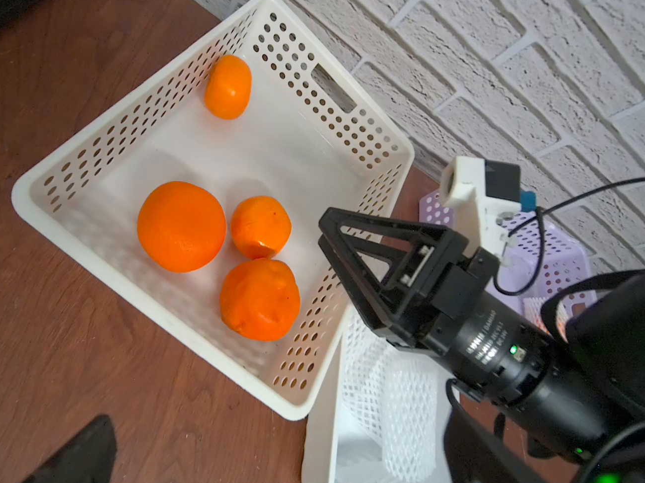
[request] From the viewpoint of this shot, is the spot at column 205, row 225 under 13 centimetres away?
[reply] no
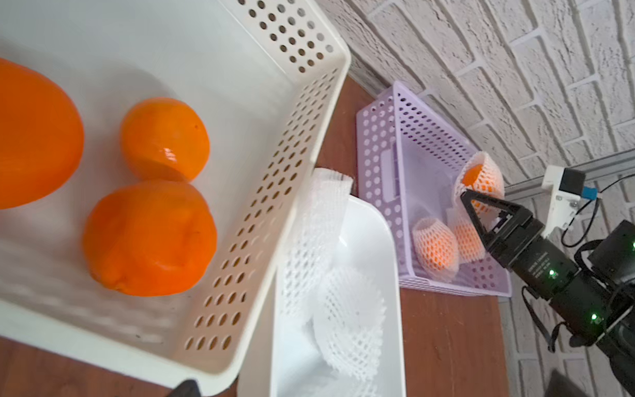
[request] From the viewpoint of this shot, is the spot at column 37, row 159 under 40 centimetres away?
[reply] yes
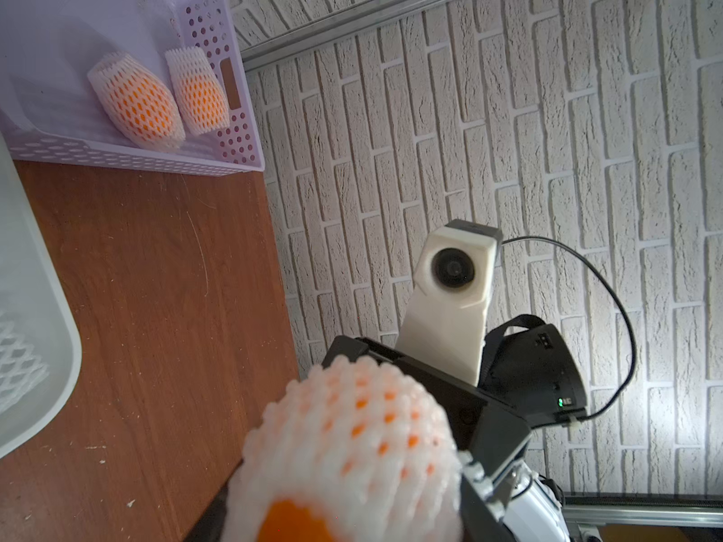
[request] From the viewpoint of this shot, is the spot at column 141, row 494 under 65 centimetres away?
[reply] yes
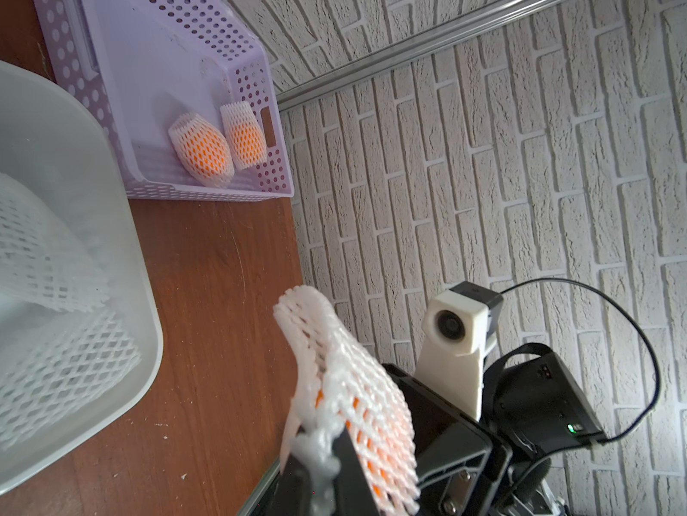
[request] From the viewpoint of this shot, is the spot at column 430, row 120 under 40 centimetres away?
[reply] no
